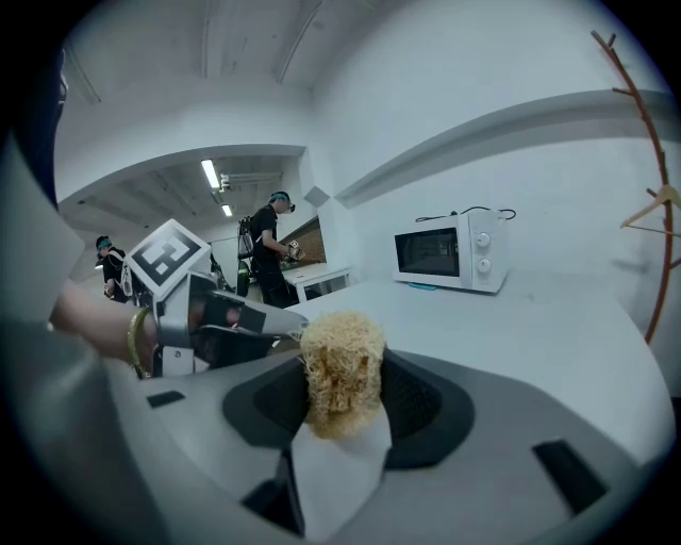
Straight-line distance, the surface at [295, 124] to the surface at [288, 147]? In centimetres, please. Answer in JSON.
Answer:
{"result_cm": 31.9}
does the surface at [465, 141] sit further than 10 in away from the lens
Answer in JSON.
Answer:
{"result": true}
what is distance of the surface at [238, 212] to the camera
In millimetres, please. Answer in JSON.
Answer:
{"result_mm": 4435}
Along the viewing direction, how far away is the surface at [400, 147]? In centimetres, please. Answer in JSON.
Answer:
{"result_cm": 84.8}
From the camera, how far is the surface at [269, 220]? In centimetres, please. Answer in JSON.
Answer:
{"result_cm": 148.0}
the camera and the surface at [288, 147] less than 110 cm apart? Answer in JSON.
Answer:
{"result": false}
